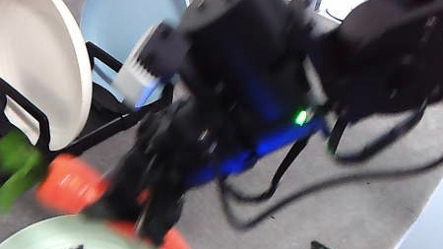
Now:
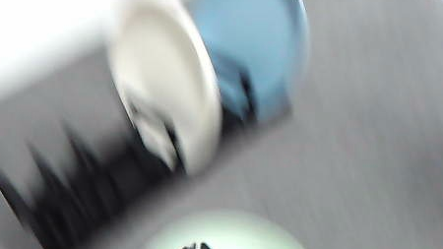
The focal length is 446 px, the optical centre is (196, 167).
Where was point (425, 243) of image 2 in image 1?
[280, 243]
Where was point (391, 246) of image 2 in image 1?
[249, 245]
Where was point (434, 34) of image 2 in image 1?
hidden
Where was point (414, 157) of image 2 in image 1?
[280, 162]
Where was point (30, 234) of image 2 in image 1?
out of view
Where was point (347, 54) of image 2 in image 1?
hidden
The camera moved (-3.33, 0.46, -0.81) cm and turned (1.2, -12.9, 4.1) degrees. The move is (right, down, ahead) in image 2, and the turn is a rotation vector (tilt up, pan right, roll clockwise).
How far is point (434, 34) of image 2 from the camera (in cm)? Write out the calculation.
Same point in image 1: hidden, so can't triangulate
Depth by eye ≈ 76.8 cm
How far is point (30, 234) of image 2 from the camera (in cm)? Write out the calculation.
Same point in image 1: out of view, so can't triangulate
Depth by eye ≈ 56.0 cm
